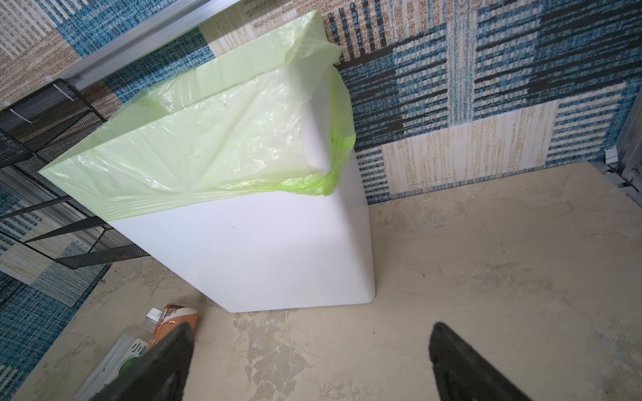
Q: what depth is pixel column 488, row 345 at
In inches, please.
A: Close to 11.1 inches.
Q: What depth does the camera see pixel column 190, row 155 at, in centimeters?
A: It's about 19.7 centimeters away.
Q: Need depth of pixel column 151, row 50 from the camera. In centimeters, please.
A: It's about 33.5 centimeters away.
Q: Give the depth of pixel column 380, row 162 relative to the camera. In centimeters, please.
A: The camera is 46.2 centimeters from pixel column 380, row 162.
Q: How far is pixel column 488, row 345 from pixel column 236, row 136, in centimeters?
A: Estimated: 33.7 centimeters.
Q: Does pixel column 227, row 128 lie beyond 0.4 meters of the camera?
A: nope
